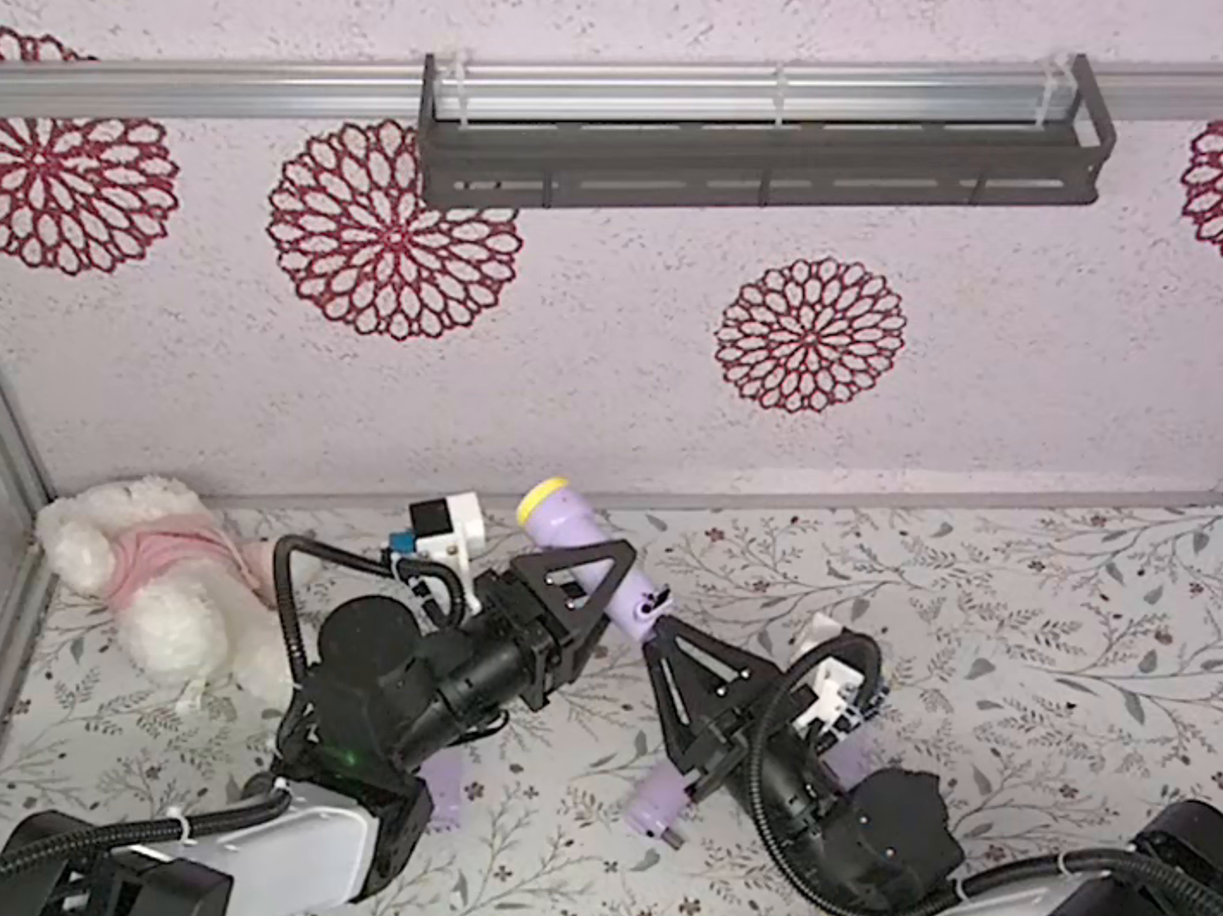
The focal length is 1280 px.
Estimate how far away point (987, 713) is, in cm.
108.3
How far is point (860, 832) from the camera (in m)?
0.693
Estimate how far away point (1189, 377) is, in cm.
117.3
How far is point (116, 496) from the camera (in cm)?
110.1
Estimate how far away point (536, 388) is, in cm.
118.2
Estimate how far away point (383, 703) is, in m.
0.700
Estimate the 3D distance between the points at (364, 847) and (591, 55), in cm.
60.9
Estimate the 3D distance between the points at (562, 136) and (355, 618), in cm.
44.5
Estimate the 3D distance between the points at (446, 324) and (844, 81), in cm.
38.9
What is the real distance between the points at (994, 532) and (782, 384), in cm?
25.0
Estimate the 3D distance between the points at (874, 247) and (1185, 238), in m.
0.258
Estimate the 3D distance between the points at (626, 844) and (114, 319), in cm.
62.8
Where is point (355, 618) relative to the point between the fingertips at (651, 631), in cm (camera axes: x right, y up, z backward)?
-16.9, 0.7, 11.3
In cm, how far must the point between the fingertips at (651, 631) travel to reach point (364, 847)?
23.9
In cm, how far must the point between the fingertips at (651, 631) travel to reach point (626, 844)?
24.8
